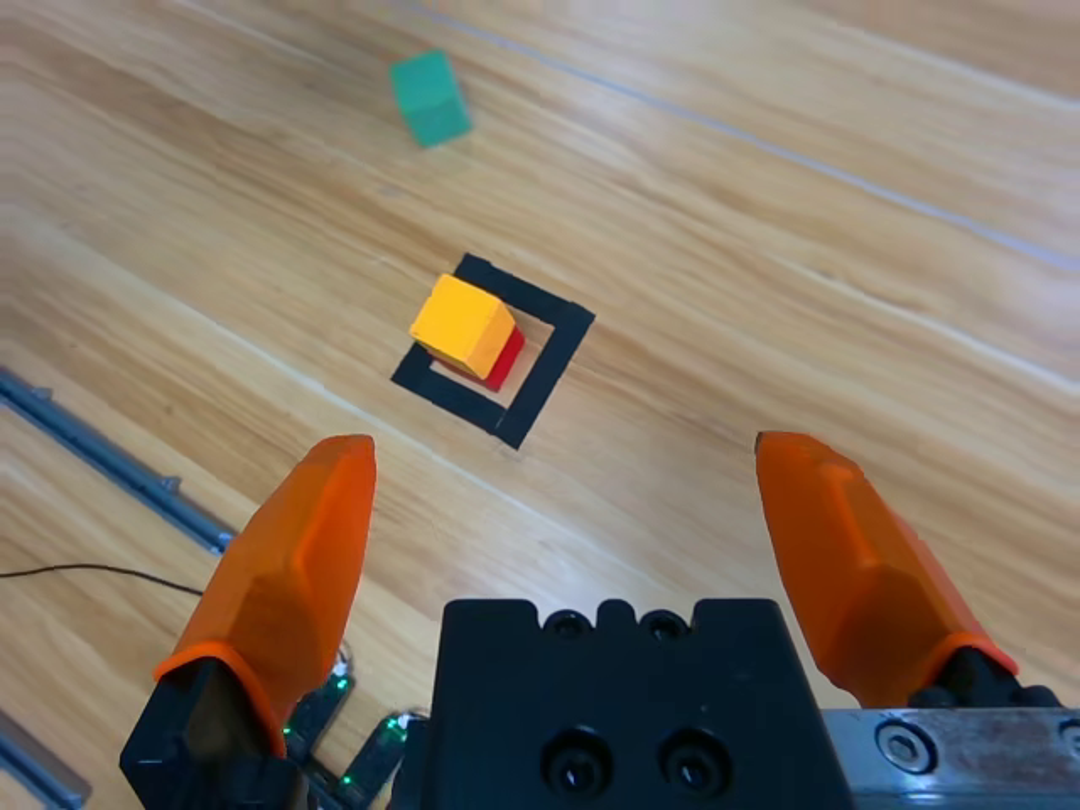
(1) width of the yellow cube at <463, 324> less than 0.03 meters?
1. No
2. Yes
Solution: 1. No
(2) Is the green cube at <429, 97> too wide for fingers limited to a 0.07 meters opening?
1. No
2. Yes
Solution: 1. No
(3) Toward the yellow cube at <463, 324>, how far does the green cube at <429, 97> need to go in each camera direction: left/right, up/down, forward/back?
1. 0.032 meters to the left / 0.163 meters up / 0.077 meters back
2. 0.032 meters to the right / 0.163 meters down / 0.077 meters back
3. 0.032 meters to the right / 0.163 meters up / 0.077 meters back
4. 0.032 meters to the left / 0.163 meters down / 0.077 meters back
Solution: 2. 0.032 meters to the right / 0.163 meters down / 0.077 meters back
